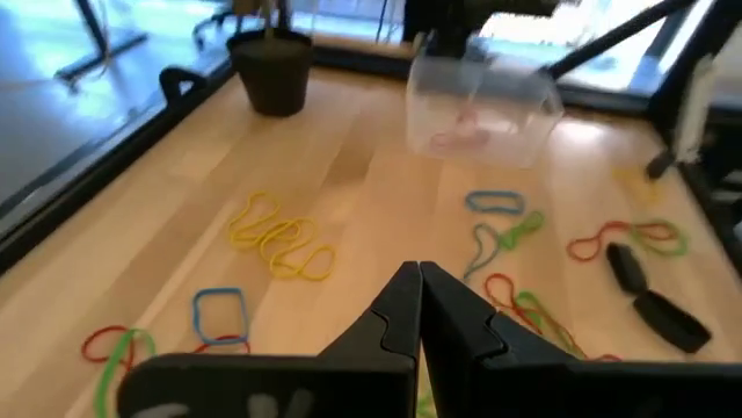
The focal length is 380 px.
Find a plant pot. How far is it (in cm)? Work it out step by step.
Location: (271, 62)
Opposite edges: (268, 39), (278, 115)
Apparent size = sqrt((278 - 268)**2 + (115 - 39)**2) = 77 px
True size ~ 10.5 cm
Depth = focal length * true size / apparent size = 380 * 10.5 / 77 = 51.8 cm
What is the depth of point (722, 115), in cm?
61.0
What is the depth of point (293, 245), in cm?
39.2
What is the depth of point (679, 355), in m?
0.329
